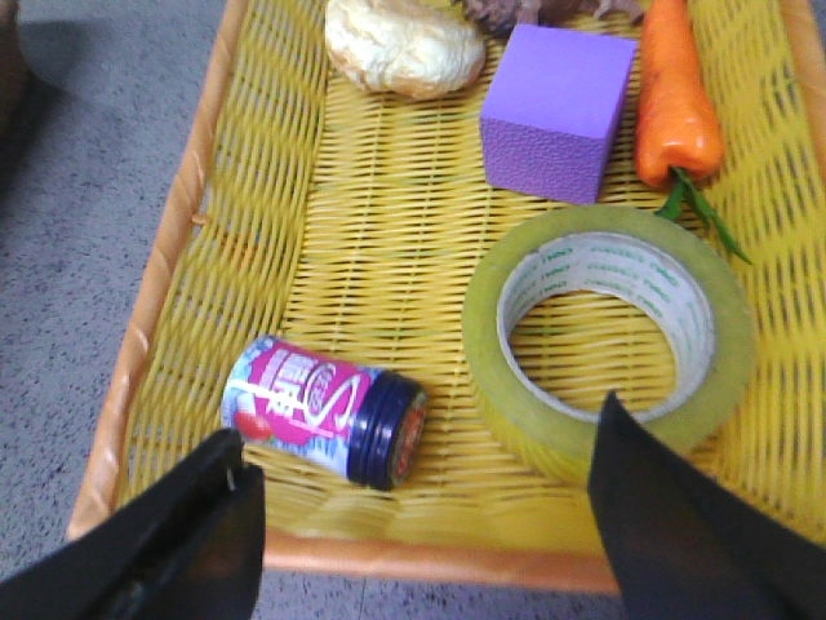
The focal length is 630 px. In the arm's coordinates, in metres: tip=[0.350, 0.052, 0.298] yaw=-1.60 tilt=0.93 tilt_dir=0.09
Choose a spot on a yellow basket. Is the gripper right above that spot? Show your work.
Yellow basket: pixel (333, 213)
Going straight down, the gripper lands at: (483, 570)
Gap right in the image ≈ -0.073 m
Gap up in the image ≈ 0.198 m
Image right, in the arm's axes = (cos(yaw), sin(yaw)) = (cos(-1.60), sin(-1.60)) = (-0.029, -1.000)
Image up, in the arm's axes = (-sin(yaw), cos(yaw)) = (1.000, -0.029)
Move = gap right × image right + gap up × image up = -0.073 × (-0.029, -1.000) + 0.198 × (1.000, -0.029) = (0.200, 0.067) m
Target = tip + move = (0.350, 0.052) + (0.200, 0.067) = (0.550, 0.119) m
Length of the move = √(0.200² + 0.067²) = 0.211 m
Lined up (within 0.02 m)? 0.211 ≥ 0.02, so no
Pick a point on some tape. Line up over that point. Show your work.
Tape: pixel (629, 255)
Going straight down, the gripper lands at: (483, 570)
Gap right in the image ≈ 0.071 m
Gap up in the image ≈ 0.125 m
Image right, in the arm's axes = (cos(yaw), sin(yaw)) = (cos(-1.60), sin(-1.60)) = (-0.029, -1.000)
Image up, in the arm's axes = (-sin(yaw), cos(yaw)) = (1.000, -0.029)
Move = gap right × image right + gap up × image up = 0.071 × (-0.029, -1.000) + 0.125 × (1.000, -0.029) = (0.123, -0.075) m
Target = tip + move = (0.350, 0.052) + (0.123, -0.075) = (0.473, -0.023) m
Length of the move = √(0.123² + (-0.075)²) = 0.144 m
Lined up to begin with (within 0.02 m)? 0.144 ≥ 0.02, so no
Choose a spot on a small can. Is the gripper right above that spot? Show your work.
Small can: pixel (349, 416)
Going straight down, the gripper lands at: (483, 570)
Gap right in the image ≈ -0.049 m
Gap up in the image ≈ 0.060 m
Image right, in the arm's axes = (cos(yaw), sin(yaw)) = (cos(-1.60), sin(-1.60)) = (-0.029, -1.000)
Image up, in the arm's axes = (-sin(yaw), cos(yaw)) = (1.000, -0.029)
Move = gap right × image right + gap up × image up = -0.049 × (-0.029, -1.000) + 0.060 × (1.000, -0.029) = (0.061, 0.047) m
Target = tip + move = (0.350, 0.052) + (0.061, 0.047) = (0.411, 0.099) m
Length of the move = √(0.061² + 0.047²) = 0.077 m
Lined up (within 0.02 m)? 0.077 ≥ 0.02, so no
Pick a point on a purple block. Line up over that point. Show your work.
Purple block: pixel (551, 109)
Going straight down, the gripper lands at: (483, 570)
Gap right in the image ≈ 0.048 m
Gap up in the image ≈ 0.192 m
Image right, in the arm's axes = (cos(yaw), sin(yaw)) = (cos(-1.60), sin(-1.60)) = (-0.029, -1.000)
Image up, in the arm's axes = (-sin(yaw), cos(yaw)) = (1.000, -0.029)
Move = gap right × image right + gap up × image up = 0.048 × (-0.029, -1.000) + 0.192 × (1.000, -0.029) = (0.191, -0.054) m
Target = tip + move = (0.350, 0.052) + (0.191, -0.054) = (0.541, -0.002) m
Length of the move = √(0.191² + (-0.054)²) = 0.198 m
Lined up to begin with (within 0.02 m)? 0.198 ≥ 0.02, so no
